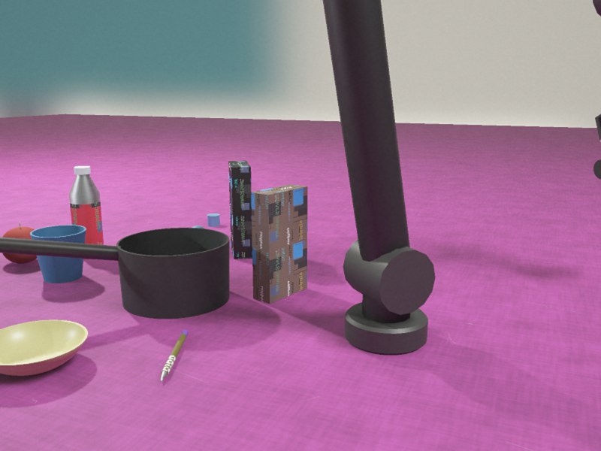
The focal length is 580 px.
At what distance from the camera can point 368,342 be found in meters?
0.73

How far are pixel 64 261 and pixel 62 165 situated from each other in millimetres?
1599

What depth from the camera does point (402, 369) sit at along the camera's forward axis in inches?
27.21

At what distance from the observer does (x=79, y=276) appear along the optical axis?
3.318ft

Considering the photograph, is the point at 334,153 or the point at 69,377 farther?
the point at 334,153

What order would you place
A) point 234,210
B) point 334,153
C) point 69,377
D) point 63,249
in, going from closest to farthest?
1. point 69,377
2. point 63,249
3. point 234,210
4. point 334,153

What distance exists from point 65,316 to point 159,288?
0.494 feet

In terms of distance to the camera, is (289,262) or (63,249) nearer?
(63,249)

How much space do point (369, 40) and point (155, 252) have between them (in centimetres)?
52.1

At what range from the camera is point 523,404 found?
0.62 meters

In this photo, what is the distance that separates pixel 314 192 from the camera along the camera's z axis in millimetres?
1825

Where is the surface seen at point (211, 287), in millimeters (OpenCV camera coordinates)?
(-131, 91, 858)

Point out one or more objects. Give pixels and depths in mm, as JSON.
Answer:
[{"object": "cup", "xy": [60, 265], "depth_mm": 978}, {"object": "bottle", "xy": [86, 205], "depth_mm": 1134}, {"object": "box", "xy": [240, 209], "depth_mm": 1106}]

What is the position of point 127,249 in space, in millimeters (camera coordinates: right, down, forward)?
(-274, 37, 920)

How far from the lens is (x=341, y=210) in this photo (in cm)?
157.3

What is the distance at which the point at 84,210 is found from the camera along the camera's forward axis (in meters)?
1.13

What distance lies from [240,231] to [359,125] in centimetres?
50.0

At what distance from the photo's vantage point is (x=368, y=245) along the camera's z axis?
0.72 meters
